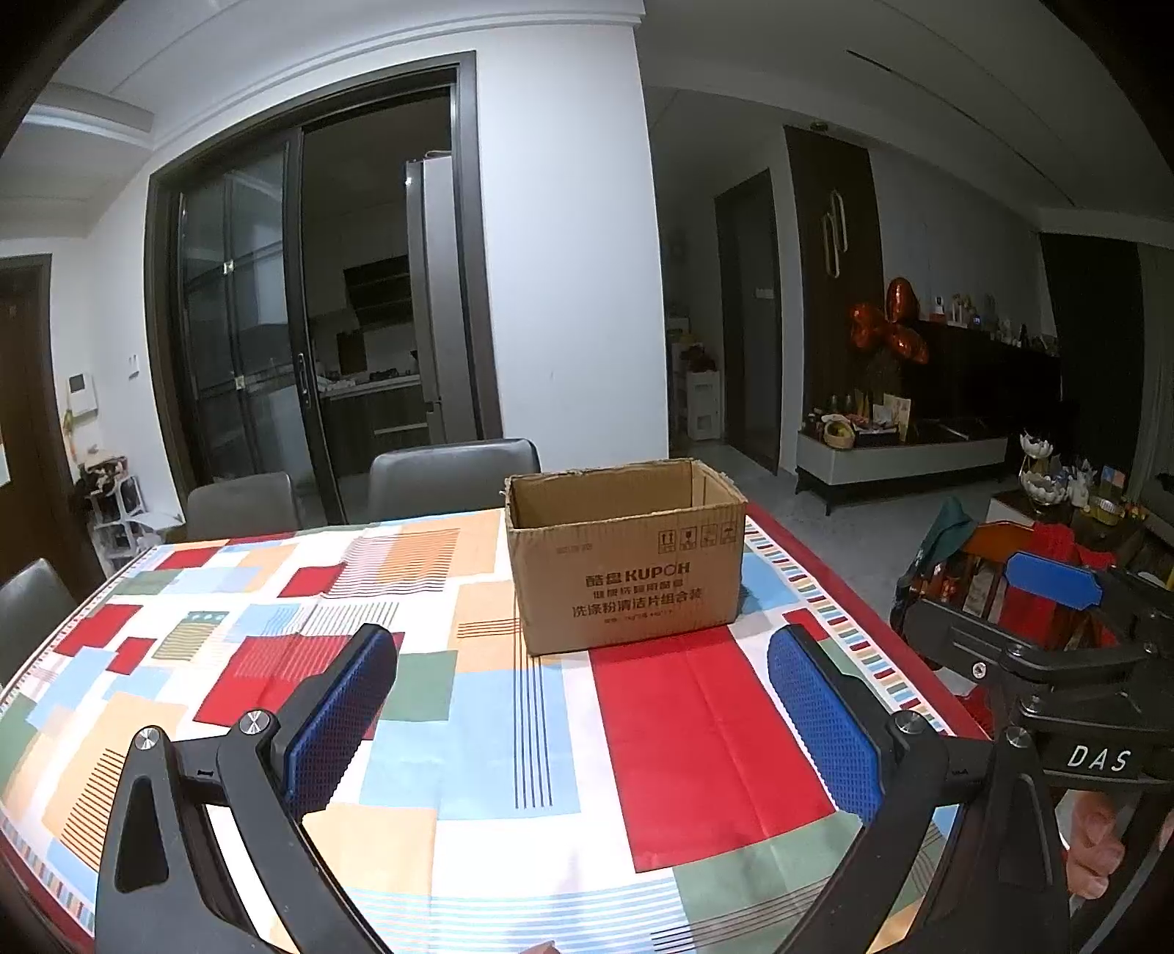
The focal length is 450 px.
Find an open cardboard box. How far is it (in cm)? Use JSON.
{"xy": [624, 558], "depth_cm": 42.4}
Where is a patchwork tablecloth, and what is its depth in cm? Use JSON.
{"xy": [470, 734], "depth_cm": 36.1}
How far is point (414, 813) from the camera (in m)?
0.277
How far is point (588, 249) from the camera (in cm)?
136.8
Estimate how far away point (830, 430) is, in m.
2.198
